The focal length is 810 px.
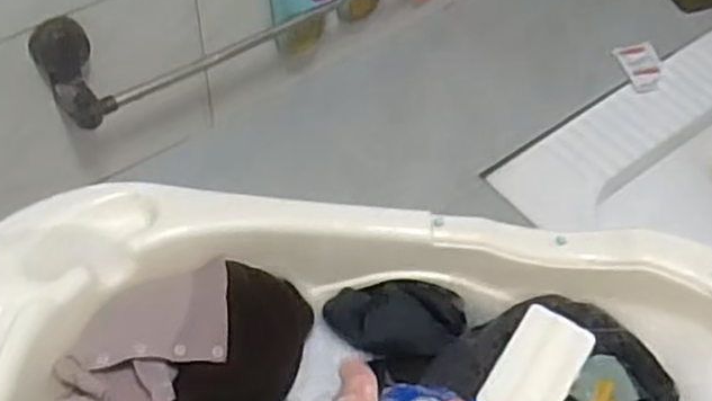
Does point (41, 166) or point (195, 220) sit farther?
point (41, 166)

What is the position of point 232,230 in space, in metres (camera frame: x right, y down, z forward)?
(-0.121, 0.029, 0.792)

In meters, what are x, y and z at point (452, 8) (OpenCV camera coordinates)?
(0.152, -0.303, 1.275)

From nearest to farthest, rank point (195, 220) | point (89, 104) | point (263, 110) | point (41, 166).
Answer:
point (195, 220)
point (89, 104)
point (41, 166)
point (263, 110)

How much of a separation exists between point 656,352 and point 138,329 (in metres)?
0.496

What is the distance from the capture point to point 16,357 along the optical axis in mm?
687

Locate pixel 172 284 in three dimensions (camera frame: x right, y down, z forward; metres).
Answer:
(-0.172, 0.078, 0.759)

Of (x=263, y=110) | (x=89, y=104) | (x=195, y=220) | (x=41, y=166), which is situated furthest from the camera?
(x=263, y=110)

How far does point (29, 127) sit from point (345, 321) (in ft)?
1.506

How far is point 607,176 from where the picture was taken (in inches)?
44.26

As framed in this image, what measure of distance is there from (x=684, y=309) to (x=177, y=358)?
1.619ft

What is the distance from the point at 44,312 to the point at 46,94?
331 millimetres

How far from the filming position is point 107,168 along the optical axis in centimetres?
104.7

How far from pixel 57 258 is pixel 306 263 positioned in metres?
0.235

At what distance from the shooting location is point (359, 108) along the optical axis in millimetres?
1164

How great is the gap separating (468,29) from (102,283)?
0.744 m

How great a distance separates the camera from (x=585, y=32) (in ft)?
4.215

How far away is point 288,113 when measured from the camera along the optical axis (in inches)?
45.11

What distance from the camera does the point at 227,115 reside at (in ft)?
3.753

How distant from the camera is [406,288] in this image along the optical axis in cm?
81.9

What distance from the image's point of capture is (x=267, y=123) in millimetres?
1138

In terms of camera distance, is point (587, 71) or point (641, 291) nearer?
point (641, 291)

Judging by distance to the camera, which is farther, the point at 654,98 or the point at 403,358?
the point at 654,98
